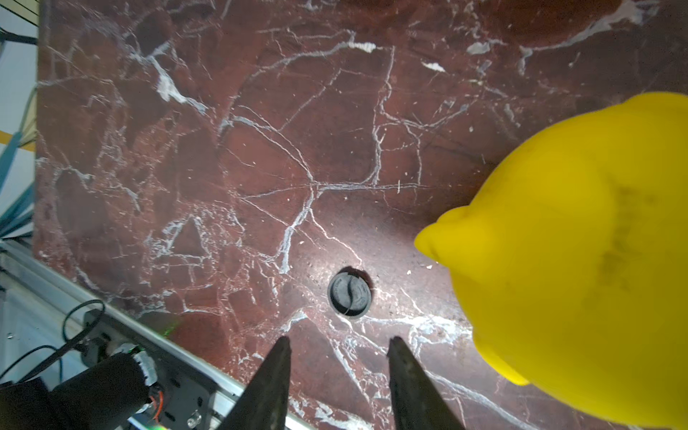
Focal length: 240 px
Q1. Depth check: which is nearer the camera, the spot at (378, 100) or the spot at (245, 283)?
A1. the spot at (378, 100)

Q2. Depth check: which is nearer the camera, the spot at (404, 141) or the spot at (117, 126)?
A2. the spot at (404, 141)

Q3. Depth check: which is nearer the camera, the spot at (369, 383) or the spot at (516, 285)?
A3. the spot at (516, 285)

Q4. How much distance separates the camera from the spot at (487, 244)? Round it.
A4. 4 in

